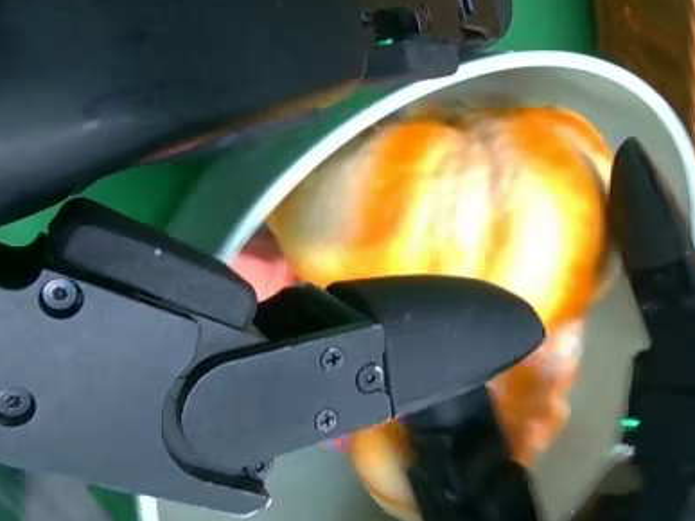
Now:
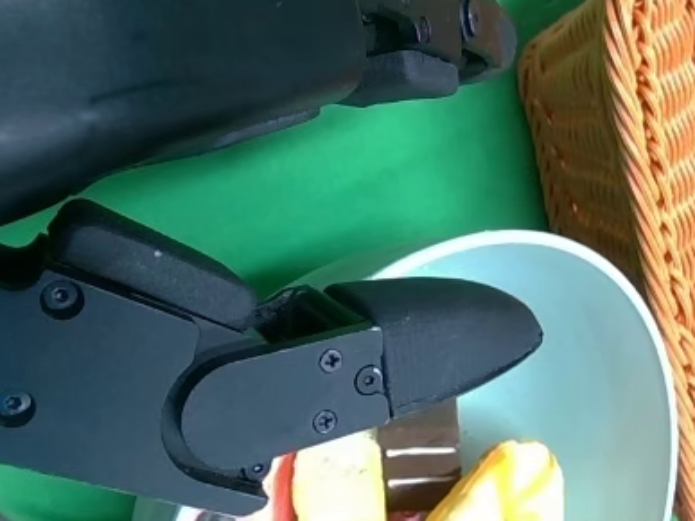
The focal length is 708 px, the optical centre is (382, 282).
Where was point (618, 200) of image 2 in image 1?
[675, 9]
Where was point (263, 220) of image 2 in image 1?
hidden
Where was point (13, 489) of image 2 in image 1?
hidden
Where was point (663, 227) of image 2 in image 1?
out of view
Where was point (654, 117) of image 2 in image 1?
out of view
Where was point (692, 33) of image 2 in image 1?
out of view
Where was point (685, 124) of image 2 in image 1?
out of view
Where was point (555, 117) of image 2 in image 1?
out of view
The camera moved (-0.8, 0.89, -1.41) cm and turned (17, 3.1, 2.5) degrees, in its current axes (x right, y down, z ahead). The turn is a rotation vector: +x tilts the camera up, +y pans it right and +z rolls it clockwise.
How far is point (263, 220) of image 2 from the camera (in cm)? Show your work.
In image 1: hidden, so can't triangulate
Depth ≈ 25.6 cm
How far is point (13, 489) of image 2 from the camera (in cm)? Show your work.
In image 1: hidden, so can't triangulate
Depth ≈ 22.2 cm
